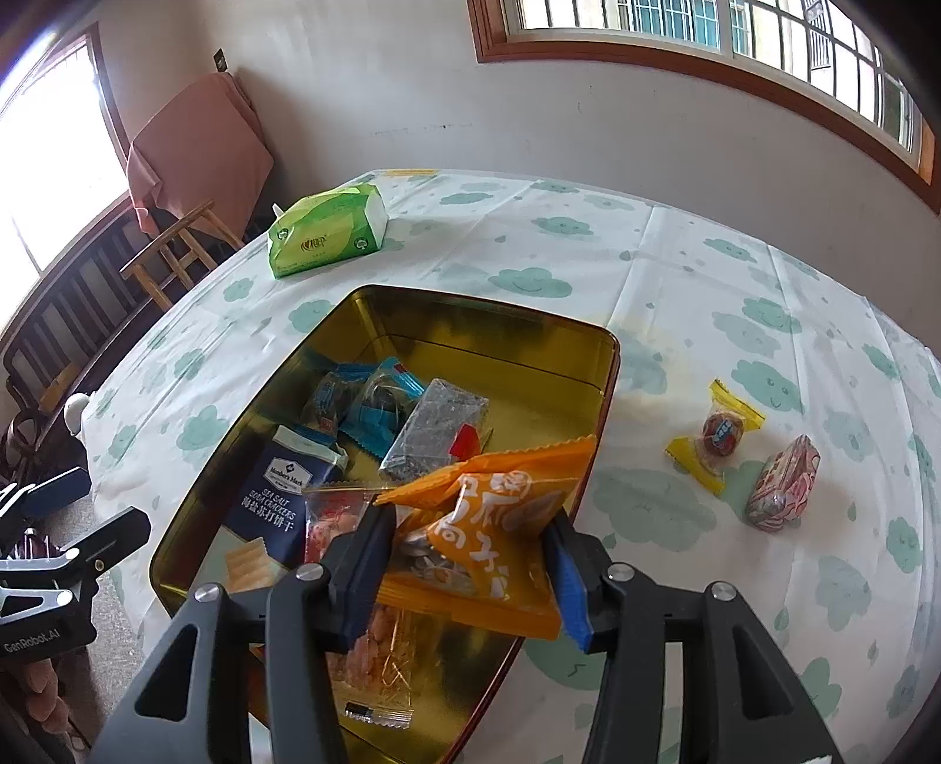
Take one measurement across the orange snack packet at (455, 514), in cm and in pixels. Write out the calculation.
True span ≈ 5.0 cm
Endpoints: (376, 499), (541, 532)
Span in pixels = √((541 - 376)² + (532 - 499)²) = 168 px
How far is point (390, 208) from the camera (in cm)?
44.4
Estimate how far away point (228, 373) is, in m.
0.283
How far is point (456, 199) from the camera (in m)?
0.429
